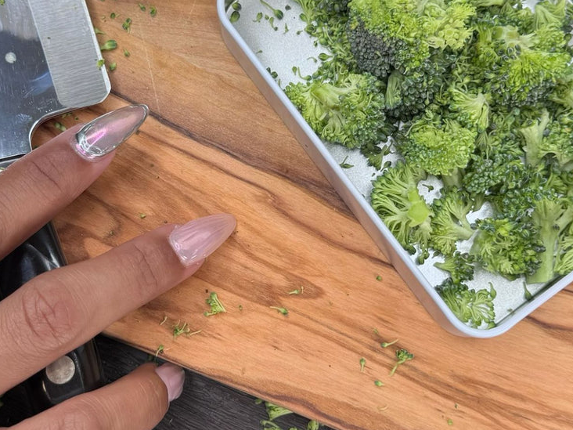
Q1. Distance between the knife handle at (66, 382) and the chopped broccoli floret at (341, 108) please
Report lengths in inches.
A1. 4.1

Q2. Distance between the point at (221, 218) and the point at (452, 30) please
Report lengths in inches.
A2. 3.2

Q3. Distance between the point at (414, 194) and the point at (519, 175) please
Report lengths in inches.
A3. 1.1

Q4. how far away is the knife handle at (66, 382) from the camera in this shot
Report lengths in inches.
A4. 11.2

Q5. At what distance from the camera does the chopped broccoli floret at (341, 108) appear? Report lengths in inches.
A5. 11.3

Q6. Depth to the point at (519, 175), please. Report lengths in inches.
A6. 11.4

